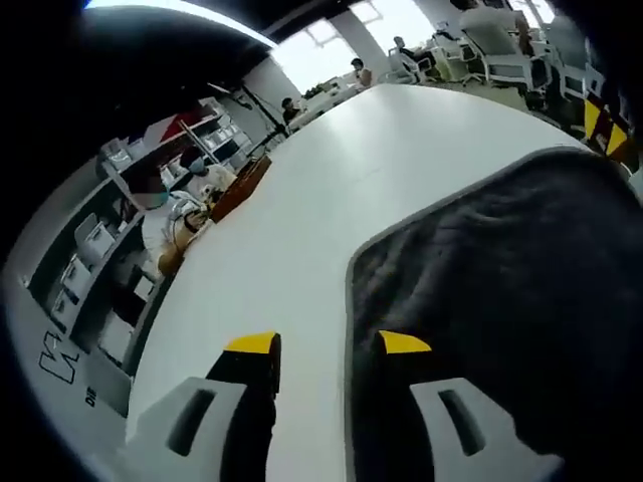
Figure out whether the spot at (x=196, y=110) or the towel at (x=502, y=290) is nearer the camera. The towel at (x=502, y=290) is the nearer one.
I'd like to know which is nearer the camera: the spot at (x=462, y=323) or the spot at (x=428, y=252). Closer: the spot at (x=462, y=323)
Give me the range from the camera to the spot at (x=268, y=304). About 25.3 centimeters.
